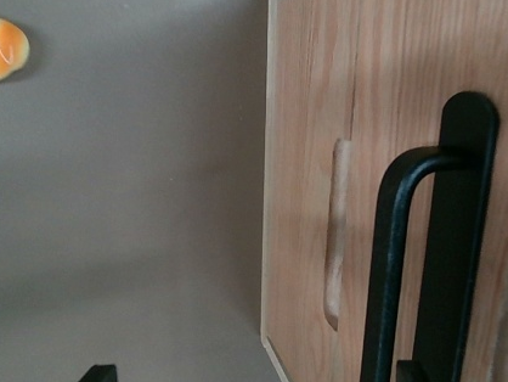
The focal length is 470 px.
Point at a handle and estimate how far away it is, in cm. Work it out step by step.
Location: (340, 166)
Opposite edges: (330, 323), (343, 139)
Size in the image = sqrt((343 - 330)**2 + (323 - 139)**2) = 184 px
Real size ~ 12.2 cm
Distance from the camera = focal length * real size / size in the image = 470 * 12.2 / 184 = 31.2 cm
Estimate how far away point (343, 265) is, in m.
0.29
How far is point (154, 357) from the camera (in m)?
0.44
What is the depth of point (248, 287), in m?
0.45
